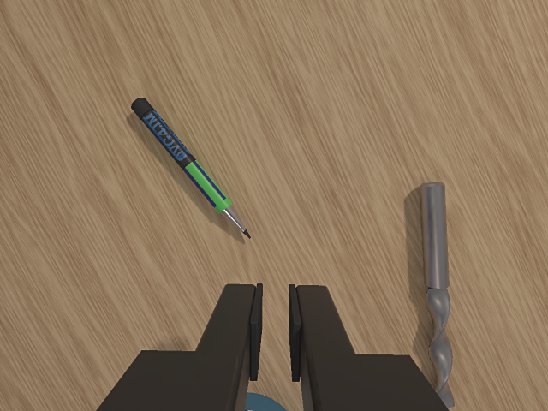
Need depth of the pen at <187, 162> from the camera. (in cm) 17.9 cm
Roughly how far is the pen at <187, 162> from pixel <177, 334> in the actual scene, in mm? 106 mm
